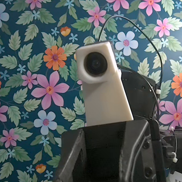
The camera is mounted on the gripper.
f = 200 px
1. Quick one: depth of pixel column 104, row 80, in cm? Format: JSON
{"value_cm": 19.3}
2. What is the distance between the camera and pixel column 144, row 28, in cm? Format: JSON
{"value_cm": 75.1}
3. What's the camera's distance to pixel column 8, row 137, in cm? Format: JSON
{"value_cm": 79.4}
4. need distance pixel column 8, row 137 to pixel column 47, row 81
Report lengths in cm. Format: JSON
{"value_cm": 24.8}
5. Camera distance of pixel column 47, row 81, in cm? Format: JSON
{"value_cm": 78.7}
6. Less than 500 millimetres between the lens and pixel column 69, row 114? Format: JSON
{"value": false}
